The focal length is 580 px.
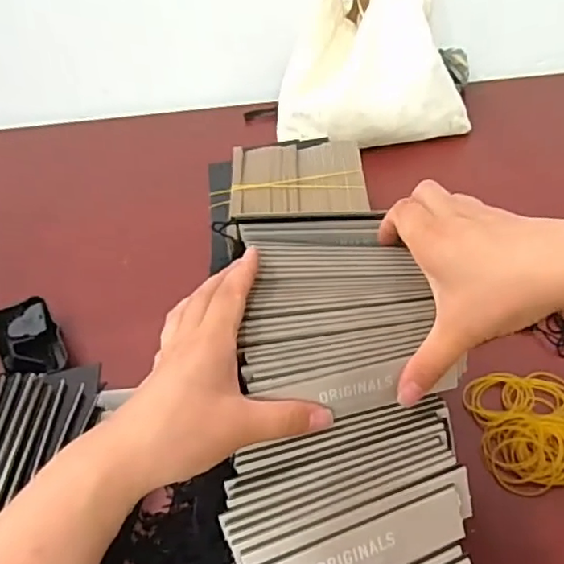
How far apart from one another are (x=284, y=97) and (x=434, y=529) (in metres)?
0.607

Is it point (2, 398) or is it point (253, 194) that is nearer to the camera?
point (2, 398)

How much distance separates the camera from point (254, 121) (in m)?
0.874

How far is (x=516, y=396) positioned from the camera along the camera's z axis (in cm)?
44.8

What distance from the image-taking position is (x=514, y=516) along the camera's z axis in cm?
38.3

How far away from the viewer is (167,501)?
424mm

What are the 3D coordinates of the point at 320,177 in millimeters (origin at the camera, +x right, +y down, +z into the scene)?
(33, -82, 472)

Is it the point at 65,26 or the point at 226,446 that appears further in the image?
the point at 65,26

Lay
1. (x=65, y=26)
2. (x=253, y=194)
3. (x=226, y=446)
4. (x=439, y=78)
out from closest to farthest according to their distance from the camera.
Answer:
(x=226, y=446)
(x=253, y=194)
(x=439, y=78)
(x=65, y=26)

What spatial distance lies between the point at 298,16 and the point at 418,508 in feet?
2.799

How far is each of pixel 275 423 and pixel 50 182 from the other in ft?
2.338

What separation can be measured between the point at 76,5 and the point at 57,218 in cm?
30.4

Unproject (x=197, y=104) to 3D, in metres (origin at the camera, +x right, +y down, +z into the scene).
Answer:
(-0.129, -0.279, 0.967)

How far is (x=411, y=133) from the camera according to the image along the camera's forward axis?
75.8cm

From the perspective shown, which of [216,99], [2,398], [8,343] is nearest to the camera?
[2,398]

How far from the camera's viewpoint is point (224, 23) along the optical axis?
940 millimetres

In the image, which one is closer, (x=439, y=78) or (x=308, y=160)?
(x=308, y=160)

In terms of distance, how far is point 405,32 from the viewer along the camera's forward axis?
0.750m

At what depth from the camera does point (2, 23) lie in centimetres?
88.0

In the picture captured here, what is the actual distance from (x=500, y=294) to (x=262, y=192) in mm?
243

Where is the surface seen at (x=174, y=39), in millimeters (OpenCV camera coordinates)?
(-155, -358, 918)

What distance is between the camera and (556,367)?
478 mm

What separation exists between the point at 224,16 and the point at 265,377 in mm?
766
